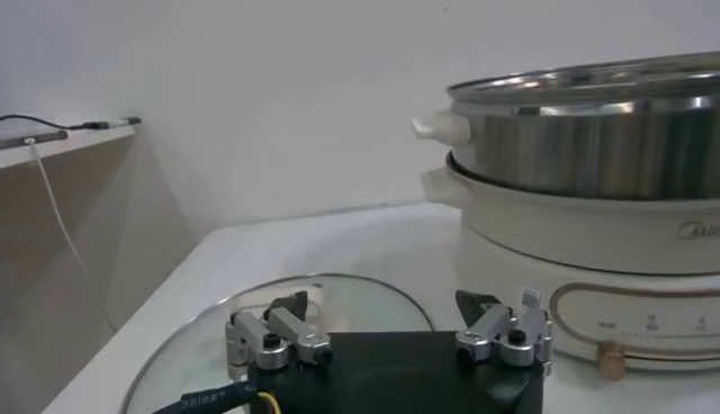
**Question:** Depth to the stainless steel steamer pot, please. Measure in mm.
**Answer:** approx. 216 millimetres

